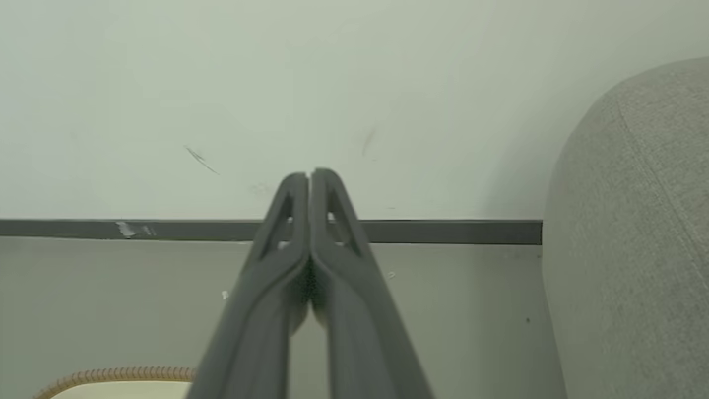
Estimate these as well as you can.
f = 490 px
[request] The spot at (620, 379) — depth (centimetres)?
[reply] 31
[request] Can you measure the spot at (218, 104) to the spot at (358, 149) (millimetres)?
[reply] 193
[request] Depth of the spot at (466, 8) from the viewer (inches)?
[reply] 20
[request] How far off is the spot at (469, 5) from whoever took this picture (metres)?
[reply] 0.49
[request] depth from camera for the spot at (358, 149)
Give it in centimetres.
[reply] 64
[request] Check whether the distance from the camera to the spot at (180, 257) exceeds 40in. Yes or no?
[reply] no
